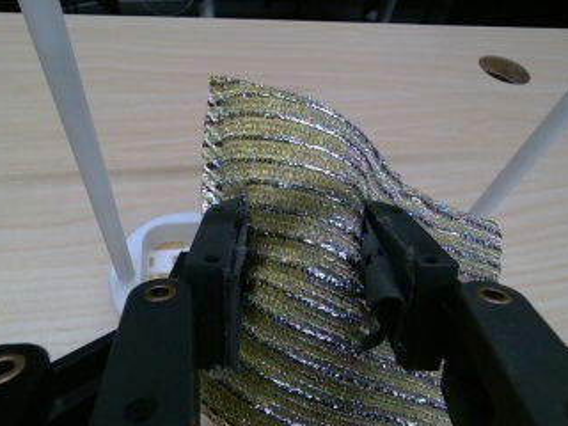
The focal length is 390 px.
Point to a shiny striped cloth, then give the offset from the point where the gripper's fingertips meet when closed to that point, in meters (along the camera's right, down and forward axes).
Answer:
(313, 178), offset (0.002, -0.017, -0.010)

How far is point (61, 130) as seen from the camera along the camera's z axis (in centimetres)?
24.5

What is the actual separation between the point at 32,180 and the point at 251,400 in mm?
200

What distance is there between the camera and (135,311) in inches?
2.52

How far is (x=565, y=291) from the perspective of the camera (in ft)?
0.743

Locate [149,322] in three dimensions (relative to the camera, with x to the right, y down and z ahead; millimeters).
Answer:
(-22, 18, 62)

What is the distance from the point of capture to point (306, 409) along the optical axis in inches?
3.49

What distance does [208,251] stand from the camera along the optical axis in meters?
0.078

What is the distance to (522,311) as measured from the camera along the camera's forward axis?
67 mm

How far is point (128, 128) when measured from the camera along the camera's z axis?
0.839 feet

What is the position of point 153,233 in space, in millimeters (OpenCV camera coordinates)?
(-62, 10, 181)

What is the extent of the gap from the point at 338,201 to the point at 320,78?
0.819 feet

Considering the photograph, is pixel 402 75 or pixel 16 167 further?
pixel 402 75

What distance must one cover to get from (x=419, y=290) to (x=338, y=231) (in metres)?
0.028

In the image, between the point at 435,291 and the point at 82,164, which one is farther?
the point at 82,164

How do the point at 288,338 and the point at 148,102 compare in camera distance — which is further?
the point at 148,102

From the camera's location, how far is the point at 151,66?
303 millimetres

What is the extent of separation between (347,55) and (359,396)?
326 mm
